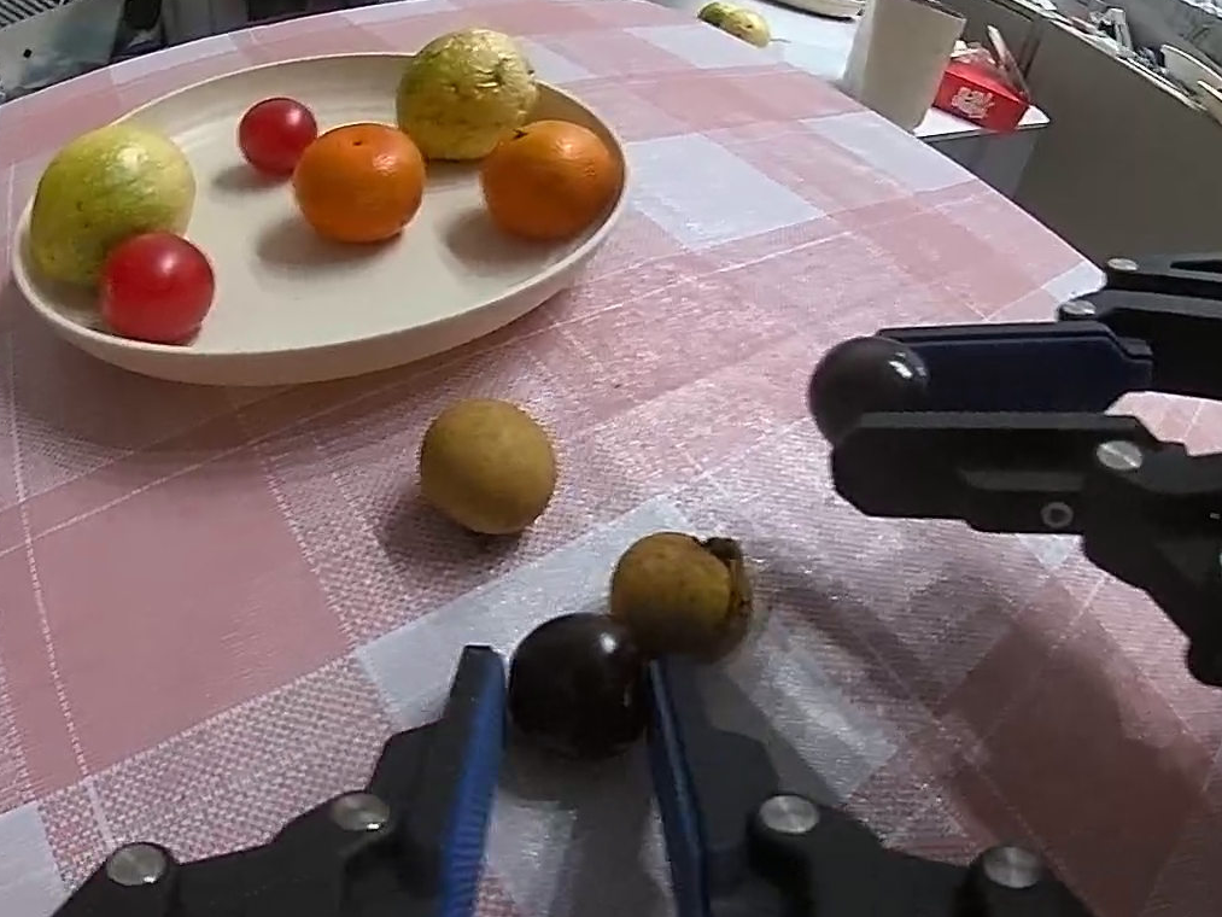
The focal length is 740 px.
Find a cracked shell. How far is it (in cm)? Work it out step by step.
Location: (680, 613)
Endpoints: (609, 592), (749, 598)
Apparent size = sqrt((749 - 609)**2 + (598 - 592)**2) = 140 px
True size ~ 2.5 cm
Depth = focal length * true size / apparent size = 740 * 2.5 / 140 = 13.2 cm
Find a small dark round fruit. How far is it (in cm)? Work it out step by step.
Location: (576, 700)
Endpoints: (577, 613), (577, 755)
Apparent size = 755 - 613 = 142 px
True size ~ 2.4 cm
Depth = focal length * true size / apparent size = 740 * 2.4 / 142 = 12.5 cm
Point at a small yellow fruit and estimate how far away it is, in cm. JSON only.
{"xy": [736, 17], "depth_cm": 64.0}
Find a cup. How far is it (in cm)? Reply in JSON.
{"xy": [902, 54], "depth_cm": 54.5}
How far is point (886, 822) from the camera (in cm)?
12.2
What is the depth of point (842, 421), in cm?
12.6
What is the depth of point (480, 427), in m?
0.141
